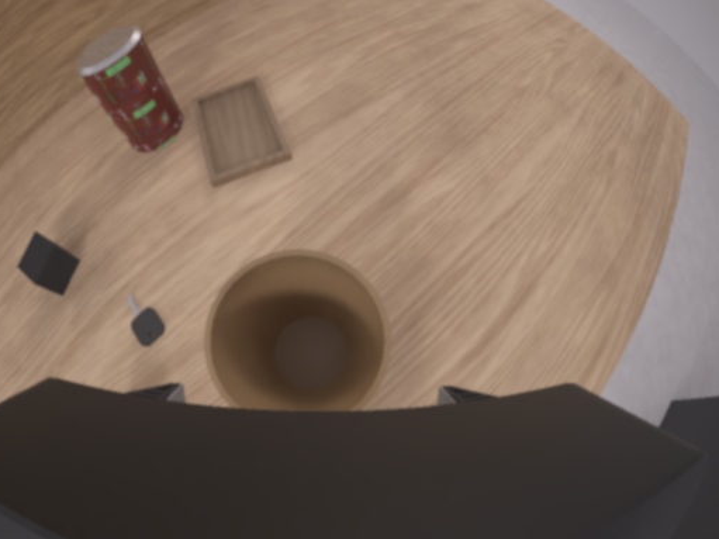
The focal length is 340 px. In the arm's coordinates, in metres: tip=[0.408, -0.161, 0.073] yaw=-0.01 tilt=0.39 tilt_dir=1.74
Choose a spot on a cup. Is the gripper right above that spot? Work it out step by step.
Cup: pixel (297, 335)
Going straight down, the gripper lands at: (322, 393)
Gap right in the picture ≈ -0.018 m
Gap up in the picture ≈ 0.040 m
Picture right, in the arm's axes = (cos(yaw), sin(yaw)) = (cos(-0.01), sin(-0.01)) = (1.000, -0.010)
Picture up, in the arm's axes = (-sin(yaw), cos(yaw)) = (0.010, 1.000)
Move = gap right × picture right + gap up × picture up = -0.018 × (1.000, -0.010) + 0.040 × (0.010, 1.000) = (-0.018, 0.040) m
New position = tip + move = (0.408, -0.161) + (-0.018, 0.040) = (0.390, -0.121) m
Length of the move = √((-0.018)² + 0.040²) = 0.044 m
Lined up (within 0.02 m)? 0.044 ≥ 0.02, so no
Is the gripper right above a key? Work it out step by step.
Key: pixel (147, 324)
Going straight down, the gripper lands at: (322, 393)
Gap right in the picture ≈ -0.142 m
Gap up in the picture ≈ 0.043 m
Picture right, in the arm's axes = (cos(yaw), sin(yaw)) = (cos(-0.01), sin(-0.01)) = (1.000, -0.010)
Picture up, in the arm's axes = (-sin(yaw), cos(yaw)) = (0.010, 1.000)
Move = gap right × picture right + gap up × picture up = -0.142 × (1.000, -0.010) + 0.043 × (0.010, 1.000) = (-0.142, 0.044) m
New position = tip + move = (0.408, -0.161) + (-0.142, 0.044) = (0.266, -0.117) m
Length of the move = √((-0.142)² + 0.044²) = 0.149 m
Lined up (within 0.02 m)? 0.149 ≥ 0.02, so no
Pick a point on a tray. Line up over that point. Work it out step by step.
Tray: pixel (239, 131)
Going straight down, the gripper lands at: (322, 393)
Gap right in the picture ≈ -0.081 m
Gap up in the picture ≈ 0.230 m
Picture right, in the arm's axes = (cos(yaw), sin(yaw)) = (cos(-0.01), sin(-0.01)) = (1.000, -0.010)
Picture up, in the arm's axes = (-sin(yaw), cos(yaw)) = (0.010, 1.000)
Move = gap right × picture right + gap up × picture up = -0.081 × (1.000, -0.010) + 0.230 × (0.010, 1.000) = (-0.079, 0.231) m
New position = tip + move = (0.408, -0.161) + (-0.079, 0.231) = (0.329, 0.070) m
Length of the move = √((-0.079)² + 0.231²) = 0.244 m
Already lined up (within 0.02 m)? 0.244 ≥ 0.02, so no
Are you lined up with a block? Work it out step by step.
Block: pixel (48, 263)
Going straight down, the gripper lands at: (322, 393)
Gap right in the picture ≈ -0.242 m
Gap up in the picture ≈ 0.083 m
Picture right, in the arm's axes = (cos(yaw), sin(yaw)) = (cos(-0.01), sin(-0.01)) = (1.000, -0.010)
Picture up, in the arm's axes = (-sin(yaw), cos(yaw)) = (0.010, 1.000)
Move = gap right × picture right + gap up × picture up = -0.242 × (1.000, -0.010) + 0.083 × (0.010, 1.000) = (-0.241, 0.085) m
New position = tip + move = (0.408, -0.161) + (-0.241, 0.085) = (0.167, -0.076) m
Length of the move = √((-0.241)² + 0.085²) = 0.256 m
Lined up (within 0.02 m)? 0.256 ≥ 0.02, so no
